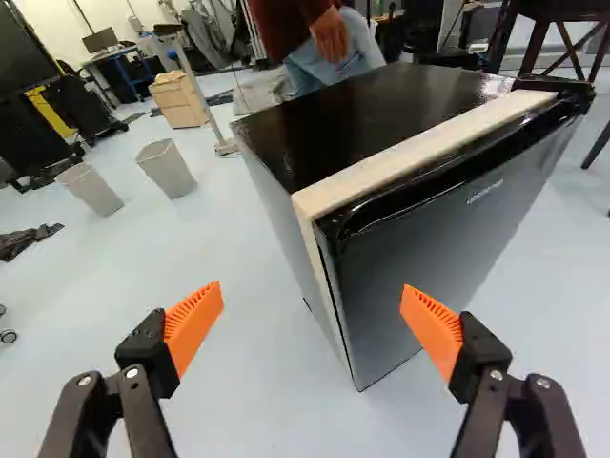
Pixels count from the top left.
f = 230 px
Seen from the camera, the surface at <168, 258> lies at a depth of 1.42 metres.
Weighing the surface at <78, 116> against the pale strip at <419, 153> for camera distance, the nearer is the pale strip at <419, 153>.
The surface at <420, 259> and the surface at <152, 49> differ in depth, and the closer of them is the surface at <420, 259>.
Judging by eye, the surface at <132, 86> is 4.87 metres from the camera.
Judging by eye, the surface at <155, 264> is 1.41 metres from the camera.
From the viewpoint of this photo, the surface at <131, 129> is 3.87 metres away.
The Euclidean distance from the surface at <420, 259> to the pale strip at <419, 153> measures 0.16 metres.
